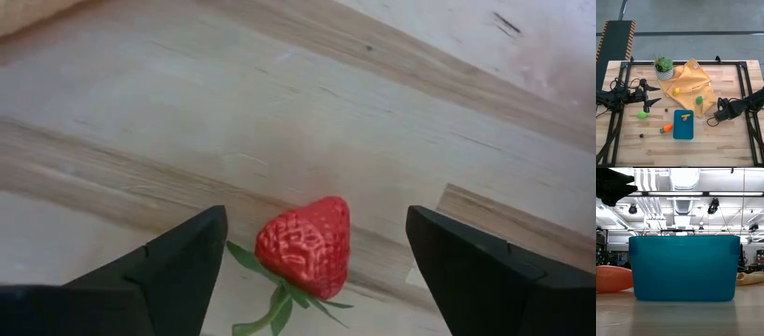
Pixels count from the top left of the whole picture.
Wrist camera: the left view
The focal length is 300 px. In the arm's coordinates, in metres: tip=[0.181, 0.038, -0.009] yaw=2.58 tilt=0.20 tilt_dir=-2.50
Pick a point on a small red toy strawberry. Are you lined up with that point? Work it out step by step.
Small red toy strawberry: at (305, 244)
Going straight down, the gripper lands at: (326, 219)
Offset right in the image ≈ -0.010 m
Offset up in the image ≈ 0.001 m
Image right, in the arm's axes = (cos(yaw), sin(yaw)) = (cos(2.58), sin(2.58)) = (-0.846, 0.533)
Image up, in the arm's axes = (-sin(yaw), cos(yaw)) = (-0.533, -0.846)
Move = offset right × image right + offset up × image up = -0.010 × (-0.846, 0.533) + 0.001 × (-0.533, -0.846) = (0.008, -0.006) m
New position = tip + move = (0.181, 0.038) + (0.008, -0.006) = (0.189, 0.032) m
Distance to move = √(0.008² + (-0.006)²) = 0.010 m
Lined up (within 0.02 m)? 0.010 < 0.02, so yes
